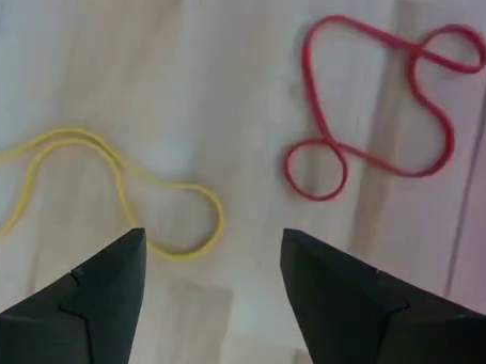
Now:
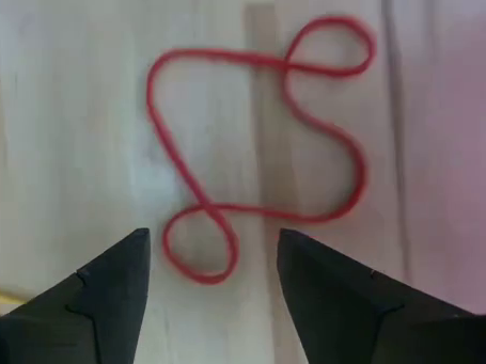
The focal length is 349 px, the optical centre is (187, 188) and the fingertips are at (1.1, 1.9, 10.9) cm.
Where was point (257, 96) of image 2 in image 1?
[388, 70]
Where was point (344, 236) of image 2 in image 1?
[419, 193]
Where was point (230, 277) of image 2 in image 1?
[336, 196]
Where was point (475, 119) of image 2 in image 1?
out of view
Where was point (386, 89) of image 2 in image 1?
[483, 91]
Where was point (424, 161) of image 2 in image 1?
out of view
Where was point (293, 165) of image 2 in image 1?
[397, 128]
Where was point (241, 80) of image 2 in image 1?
[380, 54]
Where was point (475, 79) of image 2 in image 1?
out of view
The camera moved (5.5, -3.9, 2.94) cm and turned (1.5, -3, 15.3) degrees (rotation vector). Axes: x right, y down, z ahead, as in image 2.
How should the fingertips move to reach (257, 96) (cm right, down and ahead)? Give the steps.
In image 1: (388, 70)
Lens distortion: small
With the camera's turn undone = (388, 70) rotated by (-1.5, 3, -15.3) degrees = (372, 25)
Parallax in x = 372 - 257 = 115 px
Pixels from centre = 372 - 187 = 185 px
Depth = (focal length * move right - pixels from centre * move ahead) / parallax = (349 * 5.5 - 185 * 2.94) / 115 = (1919.5 - 543.9) / 115 = 1375.6 / 115 = 12.0 cm
Right of the camera = (x - centre x) * depth / focal length = (257 - 187) * 12.0 / 349 = 2.4 cm
Down from the camera = (y - centre y) * depth / focal length = (96 - 188) * 12.0 / 349 = -3.2 cm
From the fingertips = (right, down, depth) - fingertips = (2.4, -3.2, 12.0) - (1.1, 1.9, 10.9) = (1.3, -5.1, 1.1) cm
If I closed now, would that point be between the fingertips? no
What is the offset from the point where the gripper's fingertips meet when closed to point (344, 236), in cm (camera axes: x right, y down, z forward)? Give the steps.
In image 1: (419, 193)
Lens distortion: small
With the camera's turn undone = (419, 193) rotated by (-1.5, 3, -15.3) degrees = (440, 136)
Parallax in y = 136 - 236 = -100 px
Pixels from centre = 136 - 188 = -52 px
Depth = (focal length * move down - pixels from centre * move ahead) / parallax = (349 * (-3.9) - (-52) * 2.94) / (-100) = (-1361.1 - (-152.88)) / (-100) = -1208.22 / (-100) = 12.1 cm
Right of the camera = (x - centre x) * depth / focal length = (344 - 187) * 12.1 / 349 = 5.4 cm
Down from the camera = (y - centre y) * depth / focal length = (236 - 188) * 12.1 / 349 = 1.7 cm
From the fingertips = (right, down, depth) - fingertips = (5.4, 1.7, 12.1) - (1.1, 1.9, 10.9) = (4.3, -0.2, 1.2) cm
If I closed now, would that point be between the fingertips? maybe
